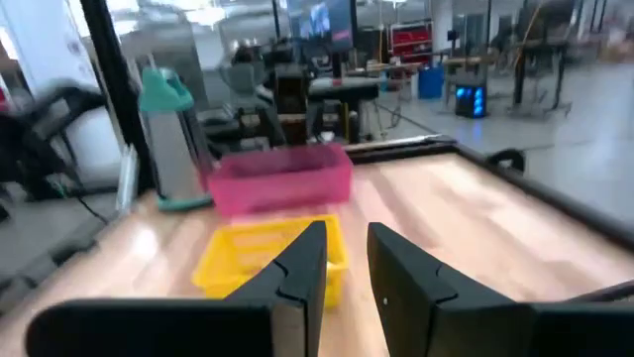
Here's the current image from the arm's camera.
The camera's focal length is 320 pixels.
**Question:** Camera distance of point (549, 16)?
(a) 20.7 feet (b) 13.9 feet
**Answer:** b

**Question:** How far away from the viewer does point (569, 46) sit?
(a) 6.5 feet (b) 30.7 feet (c) 14.1 feet
**Answer:** c

**Question:** I need to know if point (551, 180) is closer than 4 feet to the camera.
(a) No (b) Yes
**Answer:** a

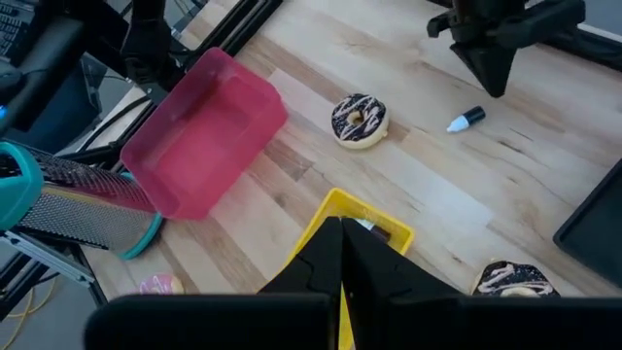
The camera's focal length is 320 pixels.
**Question:** Camera distance of point (458, 211)?
(a) 12.0 feet (b) 5.7 feet (c) 1.3 feet (d) 2.7 feet
**Answer:** c

**Question:** How far away from the viewer does point (160, 145) sit?
(a) 3.7 feet (b) 1.0 feet (c) 1.9 feet (d) 7.3 feet
**Answer:** c

**Question:** I need to know if point (87, 74) is closer than 9 feet to the camera.
(a) No (b) Yes
**Answer:** b

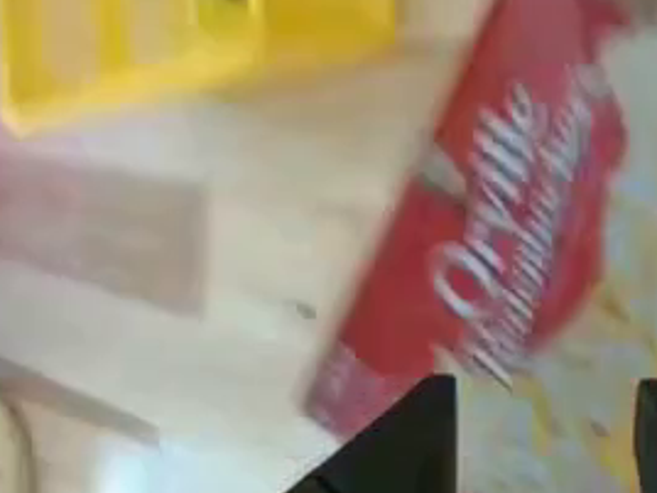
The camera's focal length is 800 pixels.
**Question:** Camera distance of point (552, 155)?
(a) 0.8 feet (b) 0.6 feet (c) 1.2 feet (d) 0.4 feet
**Answer:** b

**Question:** How far away from the viewer does point (118, 155) sit?
(a) 1.0 feet (b) 0.5 feet
**Answer:** a

**Question:** I need to know if point (253, 214) is closer than 2 feet to the camera.
(a) Yes (b) No
**Answer:** a

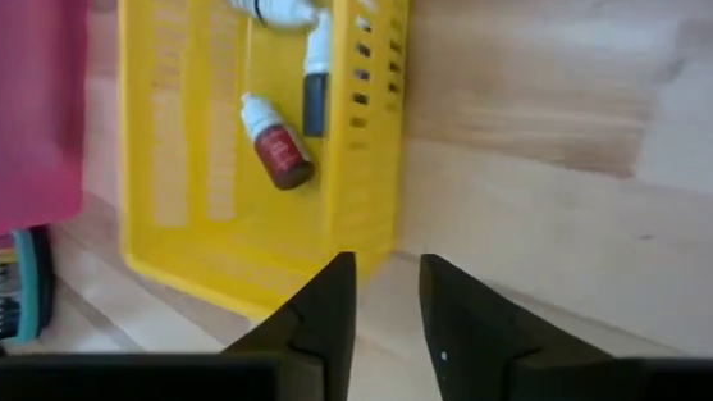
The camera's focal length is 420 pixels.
**Question:** Camera distance of point (664, 281)? Answer in feet.
**Answer:** 0.4 feet

**Question:** How far away from the viewer does point (242, 78) sit?
(a) 0.9 feet (b) 0.7 feet (c) 0.3 feet (d) 0.5 feet
**Answer:** b

**Question:** I need to know if point (105, 36) is closer than 2 feet to the camera.
(a) No (b) Yes
**Answer:** b

